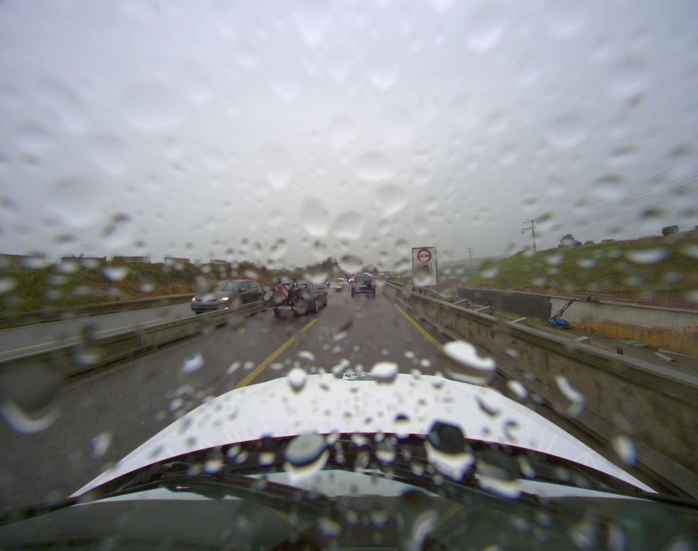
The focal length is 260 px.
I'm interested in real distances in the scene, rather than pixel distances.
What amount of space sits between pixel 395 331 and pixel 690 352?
40.5 metres

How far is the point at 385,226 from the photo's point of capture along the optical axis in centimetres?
1370

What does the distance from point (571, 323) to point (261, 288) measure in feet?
188

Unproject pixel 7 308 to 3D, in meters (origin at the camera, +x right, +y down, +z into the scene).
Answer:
(-17.97, 1.76, 13.56)

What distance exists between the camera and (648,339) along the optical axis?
3512cm

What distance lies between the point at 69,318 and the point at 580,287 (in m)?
71.3

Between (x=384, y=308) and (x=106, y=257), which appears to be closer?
(x=384, y=308)

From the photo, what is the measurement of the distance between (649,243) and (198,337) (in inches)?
3031

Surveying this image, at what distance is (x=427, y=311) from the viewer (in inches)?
337

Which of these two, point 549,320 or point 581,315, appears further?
point 549,320

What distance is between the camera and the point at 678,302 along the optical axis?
34230mm

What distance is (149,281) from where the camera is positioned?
26.9 m

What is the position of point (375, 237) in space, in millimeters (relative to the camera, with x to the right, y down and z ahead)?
(1125, -1894, 13812)

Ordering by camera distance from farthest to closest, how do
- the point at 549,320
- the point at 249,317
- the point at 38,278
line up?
the point at 549,320
the point at 38,278
the point at 249,317

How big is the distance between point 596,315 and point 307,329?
55.5m

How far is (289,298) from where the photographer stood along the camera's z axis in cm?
942

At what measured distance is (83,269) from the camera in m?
20.9

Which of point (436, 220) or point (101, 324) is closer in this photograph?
point (101, 324)

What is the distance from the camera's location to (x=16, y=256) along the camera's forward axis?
20.6m

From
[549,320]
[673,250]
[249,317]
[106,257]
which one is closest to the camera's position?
[249,317]

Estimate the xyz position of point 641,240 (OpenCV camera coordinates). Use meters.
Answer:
(64.81, -7.53, 58.91)

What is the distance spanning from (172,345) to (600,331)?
192 ft

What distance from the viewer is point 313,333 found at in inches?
367
